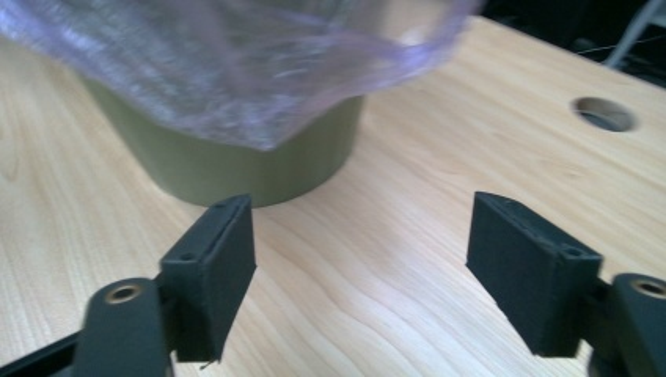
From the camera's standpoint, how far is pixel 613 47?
61.45 inches

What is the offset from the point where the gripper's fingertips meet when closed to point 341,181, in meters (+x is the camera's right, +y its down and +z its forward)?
(-0.002, -0.011, 0.119)

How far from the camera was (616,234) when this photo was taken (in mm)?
210

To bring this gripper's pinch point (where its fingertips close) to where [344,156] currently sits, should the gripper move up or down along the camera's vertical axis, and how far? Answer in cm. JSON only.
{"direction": "up", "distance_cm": 2.9}

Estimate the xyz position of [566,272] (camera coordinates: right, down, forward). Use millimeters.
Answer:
(46, 17, 67)

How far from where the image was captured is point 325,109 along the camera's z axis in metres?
0.172

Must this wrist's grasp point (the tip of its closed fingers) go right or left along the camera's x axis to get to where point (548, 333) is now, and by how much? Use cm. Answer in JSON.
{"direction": "right", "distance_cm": 3.7}

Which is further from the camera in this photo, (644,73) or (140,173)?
(644,73)

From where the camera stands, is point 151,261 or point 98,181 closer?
point 151,261

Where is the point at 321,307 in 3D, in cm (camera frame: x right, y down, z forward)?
(-0.6, 6.0, 17.4)

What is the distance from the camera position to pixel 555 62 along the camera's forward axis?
348 mm

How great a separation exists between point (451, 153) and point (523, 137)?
67 millimetres

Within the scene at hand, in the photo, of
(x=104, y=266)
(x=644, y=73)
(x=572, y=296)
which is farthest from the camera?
(x=644, y=73)

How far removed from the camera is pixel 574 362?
16.2 cm

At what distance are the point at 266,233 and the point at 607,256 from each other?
0.202m

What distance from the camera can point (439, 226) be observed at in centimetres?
21.0

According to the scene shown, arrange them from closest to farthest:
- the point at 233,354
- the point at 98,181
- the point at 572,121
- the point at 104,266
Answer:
the point at 233,354 → the point at 104,266 → the point at 98,181 → the point at 572,121

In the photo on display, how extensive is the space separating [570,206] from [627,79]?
20.8 cm

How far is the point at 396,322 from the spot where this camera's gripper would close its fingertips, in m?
0.087

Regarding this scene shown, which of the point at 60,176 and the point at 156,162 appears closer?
the point at 156,162

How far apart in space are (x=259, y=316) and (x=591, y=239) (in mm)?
201

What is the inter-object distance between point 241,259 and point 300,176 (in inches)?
5.03

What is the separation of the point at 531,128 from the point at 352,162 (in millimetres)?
155

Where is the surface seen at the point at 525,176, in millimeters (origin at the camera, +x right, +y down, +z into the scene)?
(137, -8, 240)

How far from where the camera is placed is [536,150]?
26.0 cm

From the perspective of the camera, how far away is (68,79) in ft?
0.977

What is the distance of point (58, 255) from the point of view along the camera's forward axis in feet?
0.613
